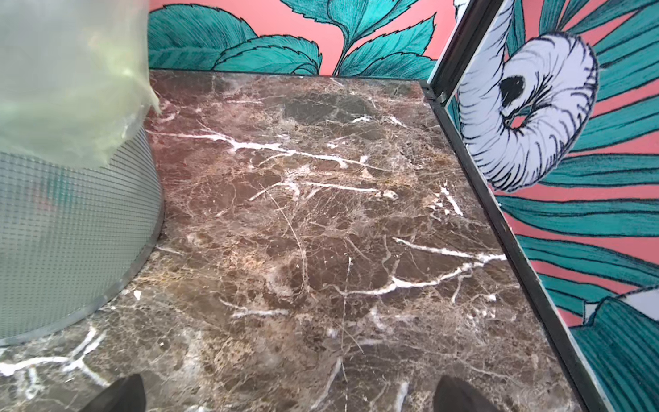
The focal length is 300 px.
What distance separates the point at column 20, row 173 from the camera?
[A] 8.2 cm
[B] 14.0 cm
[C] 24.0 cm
B
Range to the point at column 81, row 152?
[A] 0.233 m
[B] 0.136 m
B
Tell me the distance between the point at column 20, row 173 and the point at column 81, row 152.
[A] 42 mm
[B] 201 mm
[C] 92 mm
A
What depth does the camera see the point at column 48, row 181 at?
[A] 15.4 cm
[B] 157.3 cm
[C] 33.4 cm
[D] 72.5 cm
A
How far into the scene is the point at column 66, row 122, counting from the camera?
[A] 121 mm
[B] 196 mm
A
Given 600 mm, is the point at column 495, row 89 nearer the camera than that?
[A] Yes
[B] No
A
